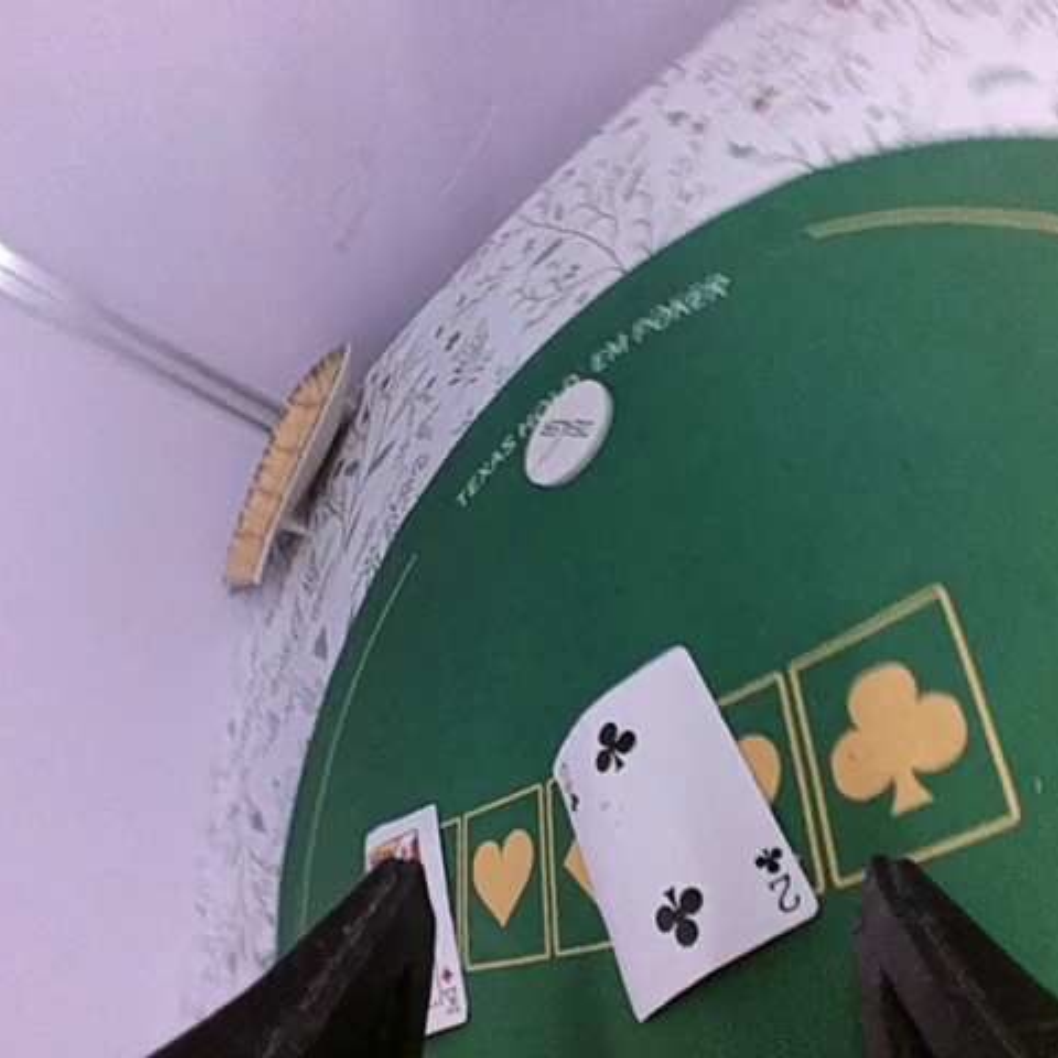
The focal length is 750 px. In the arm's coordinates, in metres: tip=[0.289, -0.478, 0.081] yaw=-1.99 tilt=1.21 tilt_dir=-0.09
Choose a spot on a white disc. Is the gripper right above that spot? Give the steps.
White disc: at (565, 441)
Spot straight below the gripper: (860, 922)
Offset right in the image ≈ -0.096 m
Offset up in the image ≈ 0.185 m
Image right, in the arm's axes = (cos(yaw), sin(yaw)) = (cos(-1.99), sin(-1.99)) = (-0.407, -0.913)
Image up, in the arm's axes = (-sin(yaw), cos(yaw)) = (0.913, -0.407)
Move = offset right * image right + offset up * image up = -0.096 * (-0.407, -0.913) + 0.185 * (0.913, -0.407) = (0.208, 0.012) m
New position = tip + move = (0.289, -0.478) + (0.208, 0.012) = (0.497, -0.466) m
Distance to move = sqrt(0.208^2 + 0.012^2) = 0.208 m
Lined up (within 0.02 m)? 0.208 >= 0.02, so no
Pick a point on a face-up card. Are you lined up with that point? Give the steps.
Face-up card: at (691, 865)
Spot straight below the gripper: (860, 922)
Offset right in the image ≈ -0.041 m
Offset up in the image ≈ 0.019 m
Image right, in the arm's axes = (cos(yaw), sin(yaw)) = (cos(-1.99), sin(-1.99)) = (-0.407, -0.913)
Image up, in the arm's axes = (-sin(yaw), cos(yaw)) = (0.913, -0.407)
Move = offset right * image right + offset up * image up = -0.041 * (-0.407, -0.913) + 0.019 * (0.913, -0.407) = (0.034, 0.030) m
New position = tip + move = (0.289, -0.478) + (0.034, 0.030) = (0.323, -0.448) m
Distance to move = sqrt(0.034^2 + 0.030^2) = 0.045 m
Lined up (within 0.02 m)? 0.045 >= 0.02, so no
